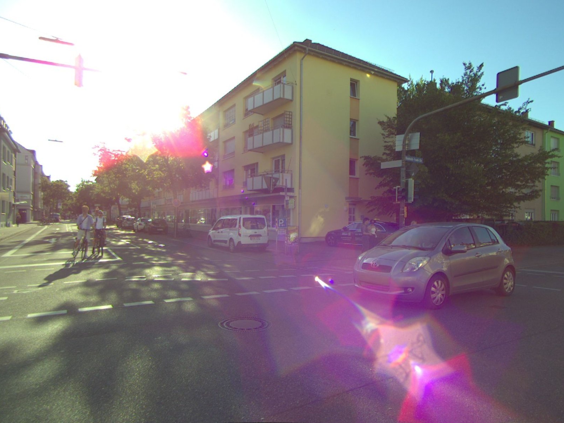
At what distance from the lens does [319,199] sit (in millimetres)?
23404

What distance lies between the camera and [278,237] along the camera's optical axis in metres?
22.8

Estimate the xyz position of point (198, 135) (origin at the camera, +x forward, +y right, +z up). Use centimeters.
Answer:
(2516, -611, 536)

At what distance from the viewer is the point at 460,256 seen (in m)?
6.77

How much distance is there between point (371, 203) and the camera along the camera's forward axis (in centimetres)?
2610

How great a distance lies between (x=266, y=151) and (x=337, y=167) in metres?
5.22

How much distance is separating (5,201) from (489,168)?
47969 mm

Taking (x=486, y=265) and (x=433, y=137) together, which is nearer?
(x=486, y=265)

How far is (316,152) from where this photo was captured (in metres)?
23.3

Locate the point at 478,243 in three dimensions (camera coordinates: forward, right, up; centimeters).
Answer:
(714, 392, -61)

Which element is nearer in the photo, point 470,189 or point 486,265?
point 486,265

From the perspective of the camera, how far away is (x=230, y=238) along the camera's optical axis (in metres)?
16.7

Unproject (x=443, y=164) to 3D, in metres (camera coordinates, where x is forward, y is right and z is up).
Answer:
(21.62, 9.77, 2.72)

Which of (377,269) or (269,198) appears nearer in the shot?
(377,269)

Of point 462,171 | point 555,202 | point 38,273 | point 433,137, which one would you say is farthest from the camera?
point 555,202

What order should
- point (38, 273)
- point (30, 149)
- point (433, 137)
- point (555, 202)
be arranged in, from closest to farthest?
point (38, 273) < point (433, 137) < point (555, 202) < point (30, 149)

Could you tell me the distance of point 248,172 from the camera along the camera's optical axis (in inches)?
1115

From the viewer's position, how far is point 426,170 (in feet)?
63.9

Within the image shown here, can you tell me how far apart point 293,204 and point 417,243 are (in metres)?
15.6

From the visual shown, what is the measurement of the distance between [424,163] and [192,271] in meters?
16.0

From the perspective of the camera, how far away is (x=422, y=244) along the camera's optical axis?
6827 mm

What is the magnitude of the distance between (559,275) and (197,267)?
10166 millimetres

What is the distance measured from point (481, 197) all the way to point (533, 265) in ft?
24.9
